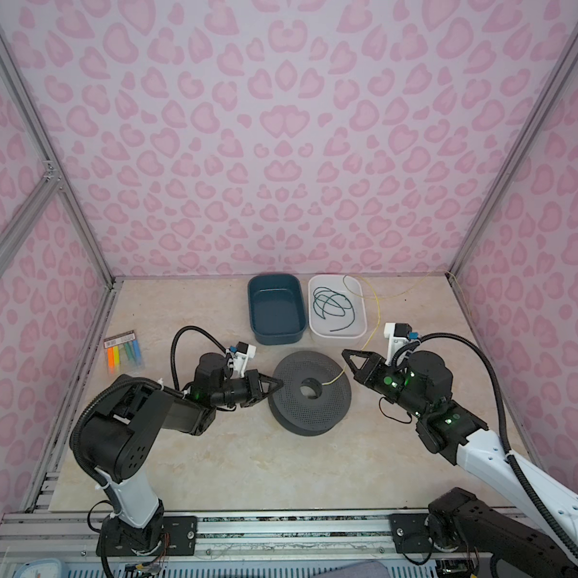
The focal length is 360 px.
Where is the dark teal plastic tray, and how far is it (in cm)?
(276, 300), 117.4 cm
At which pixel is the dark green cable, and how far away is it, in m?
(313, 295), 1.133 m
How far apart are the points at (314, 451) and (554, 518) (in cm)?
48.6
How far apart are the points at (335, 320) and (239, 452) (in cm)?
47.9
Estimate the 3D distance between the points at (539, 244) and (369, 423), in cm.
61.5
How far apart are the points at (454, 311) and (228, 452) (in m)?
0.832
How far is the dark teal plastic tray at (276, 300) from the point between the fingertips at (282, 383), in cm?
36.3
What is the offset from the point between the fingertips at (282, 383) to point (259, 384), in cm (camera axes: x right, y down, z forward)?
-5.4, -0.5, -3.4
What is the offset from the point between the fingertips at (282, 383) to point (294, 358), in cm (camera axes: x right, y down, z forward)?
3.4, -5.7, 3.8
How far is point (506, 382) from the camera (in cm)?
100.1
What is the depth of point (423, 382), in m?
0.594
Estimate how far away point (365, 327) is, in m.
1.014
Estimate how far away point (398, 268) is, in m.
1.249
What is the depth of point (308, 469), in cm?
83.9
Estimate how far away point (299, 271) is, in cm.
126.0
